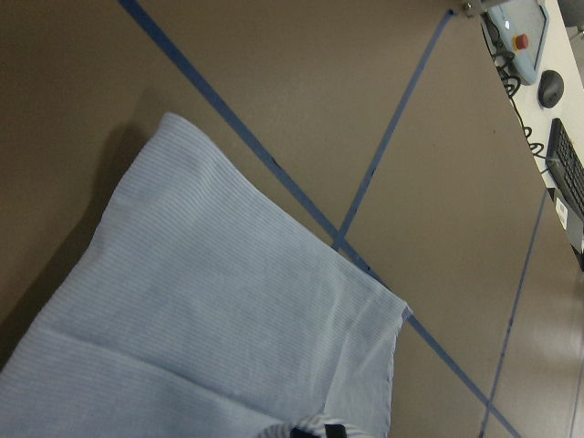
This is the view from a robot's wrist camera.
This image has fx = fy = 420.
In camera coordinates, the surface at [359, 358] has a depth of 15 in.
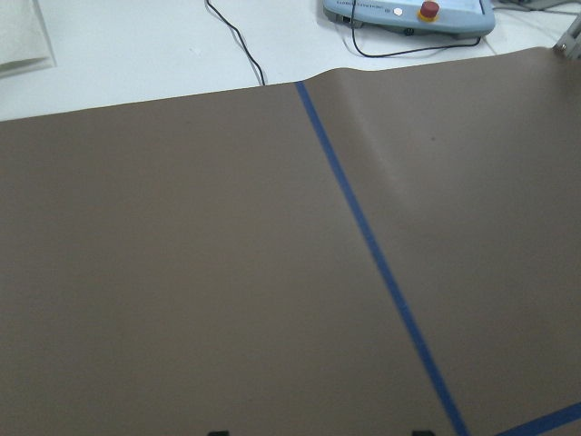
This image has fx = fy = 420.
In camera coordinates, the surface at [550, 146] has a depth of 19 in.
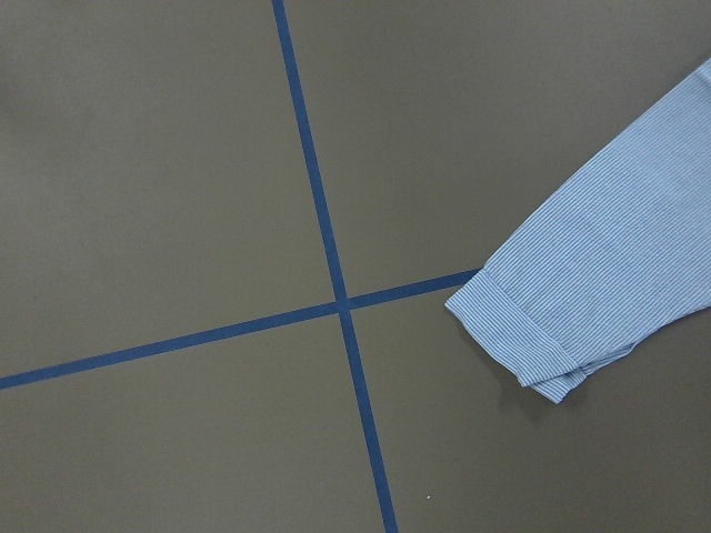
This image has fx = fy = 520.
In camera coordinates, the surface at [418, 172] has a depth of 17 in.
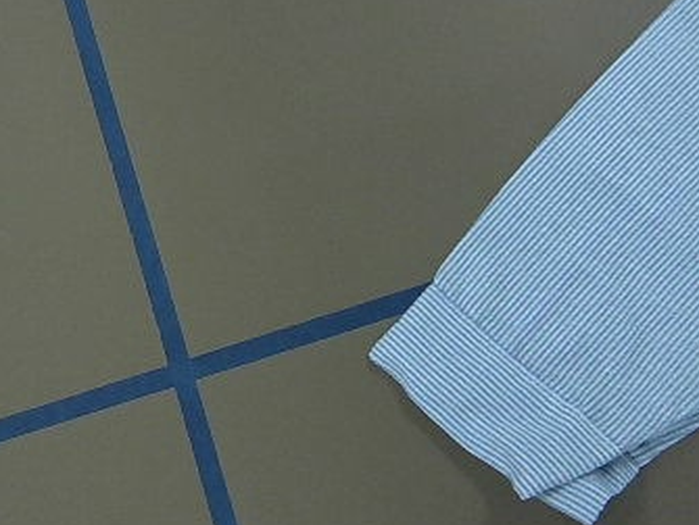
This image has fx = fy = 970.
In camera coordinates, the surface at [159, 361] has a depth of 17 in.
